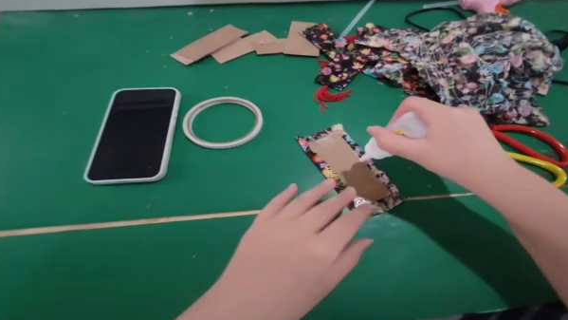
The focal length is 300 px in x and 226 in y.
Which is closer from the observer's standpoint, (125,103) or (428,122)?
(428,122)

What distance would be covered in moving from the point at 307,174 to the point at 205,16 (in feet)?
1.24

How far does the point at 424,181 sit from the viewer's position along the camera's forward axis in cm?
30.7

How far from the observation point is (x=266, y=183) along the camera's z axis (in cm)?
31.2

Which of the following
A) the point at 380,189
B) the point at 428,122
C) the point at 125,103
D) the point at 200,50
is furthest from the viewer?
the point at 200,50

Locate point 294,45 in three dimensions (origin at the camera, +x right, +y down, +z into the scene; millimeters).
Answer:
(15, -220, 413)

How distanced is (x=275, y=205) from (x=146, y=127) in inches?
7.97

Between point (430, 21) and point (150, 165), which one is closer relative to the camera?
point (150, 165)

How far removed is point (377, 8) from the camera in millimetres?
459

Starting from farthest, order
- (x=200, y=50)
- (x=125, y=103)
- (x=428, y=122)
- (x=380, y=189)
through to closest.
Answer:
(x=200, y=50), (x=125, y=103), (x=380, y=189), (x=428, y=122)

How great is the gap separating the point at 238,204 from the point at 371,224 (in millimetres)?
132

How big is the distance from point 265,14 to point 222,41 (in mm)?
106

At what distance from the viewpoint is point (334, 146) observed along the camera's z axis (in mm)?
332

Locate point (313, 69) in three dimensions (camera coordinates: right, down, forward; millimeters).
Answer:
(41, -165, 395)

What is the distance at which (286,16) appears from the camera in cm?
45.0

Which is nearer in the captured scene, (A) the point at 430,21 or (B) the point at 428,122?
(B) the point at 428,122

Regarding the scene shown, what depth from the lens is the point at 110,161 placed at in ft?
1.08

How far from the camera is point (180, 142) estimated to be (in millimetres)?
346

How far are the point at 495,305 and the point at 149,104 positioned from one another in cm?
43.5

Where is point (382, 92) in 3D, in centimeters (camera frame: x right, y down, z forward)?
(12.8, -11.6, 36.6)

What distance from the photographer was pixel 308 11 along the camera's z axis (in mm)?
459

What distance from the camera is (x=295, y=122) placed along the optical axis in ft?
1.15

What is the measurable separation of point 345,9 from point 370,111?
273 mm
